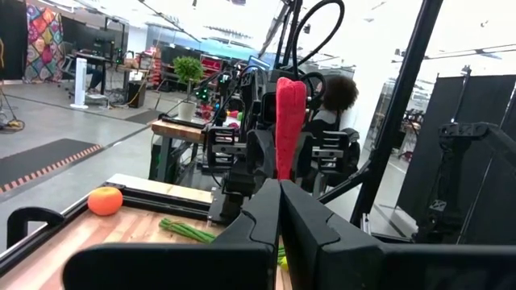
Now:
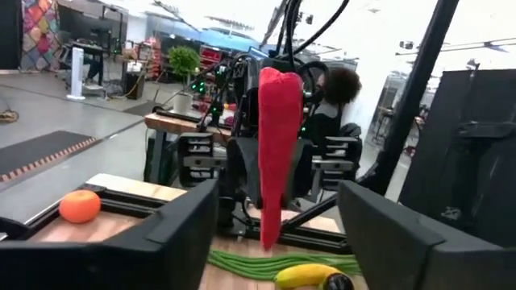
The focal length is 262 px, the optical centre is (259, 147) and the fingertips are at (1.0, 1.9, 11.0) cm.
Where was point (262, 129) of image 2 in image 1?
[279, 120]
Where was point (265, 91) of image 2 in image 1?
[282, 93]
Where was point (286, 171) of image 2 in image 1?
[294, 153]
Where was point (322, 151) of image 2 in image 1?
[320, 142]
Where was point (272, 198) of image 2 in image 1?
[284, 171]
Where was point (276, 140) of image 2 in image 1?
[288, 128]
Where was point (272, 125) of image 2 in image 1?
[286, 117]
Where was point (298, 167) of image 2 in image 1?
[301, 153]
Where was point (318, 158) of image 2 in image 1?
[316, 148]
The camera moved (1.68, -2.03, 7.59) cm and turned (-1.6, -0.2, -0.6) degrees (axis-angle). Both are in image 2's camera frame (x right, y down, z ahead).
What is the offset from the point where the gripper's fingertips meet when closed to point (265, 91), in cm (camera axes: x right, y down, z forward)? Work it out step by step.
In image 1: (282, 93)
Lens distortion: small, but the shift is too small to rely on once the turn is undone
Estimated depth ≈ 15.7 cm
Right of the camera = (x - centre x) * depth / focal length = (265 - 259) * 15.7 / 262 = 0.4 cm
Down from the camera = (y - centre y) * depth / focal length = (91 - 147) * 15.7 / 262 = -3.4 cm
Offset = (right, down, depth) - fingertips = (0.4, -3.4, 15.7) - (1.0, 1.9, 11.0) = (-0.6, -5.3, 4.7) cm
Between the fingers? no
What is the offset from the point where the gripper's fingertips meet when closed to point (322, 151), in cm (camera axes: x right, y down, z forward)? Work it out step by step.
In image 1: (320, 142)
Lens distortion: small, but the shift is too small to rely on once the turn is undone
Estimated depth ≈ 28.0 cm
Right of the camera = (x - centre x) * depth / focal length = (322 - 259) * 28.0 / 262 = 6.7 cm
Down from the camera = (y - centre y) * depth / focal length = (151 - 147) * 28.0 / 262 = 0.4 cm
Offset = (right, down, depth) - fingertips = (6.7, 0.4, 28.0) - (1.0, 1.9, 11.0) = (5.7, -1.5, 17.0) cm
Between the fingers? no
